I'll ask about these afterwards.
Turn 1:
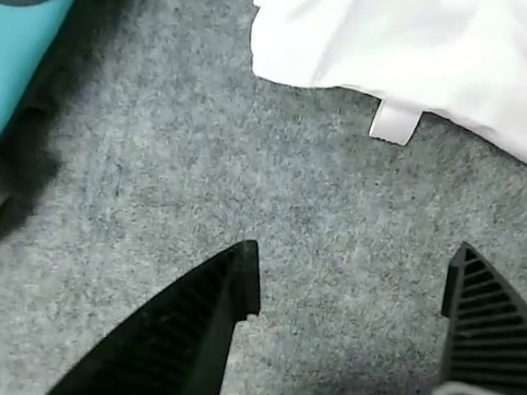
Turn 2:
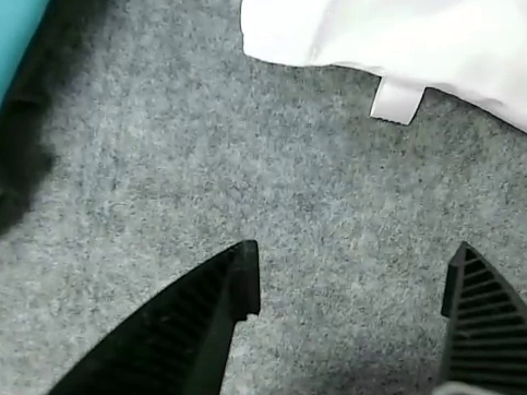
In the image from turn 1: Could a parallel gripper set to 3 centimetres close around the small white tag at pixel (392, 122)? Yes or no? yes
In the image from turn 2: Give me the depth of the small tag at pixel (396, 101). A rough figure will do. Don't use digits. seventeen centimetres
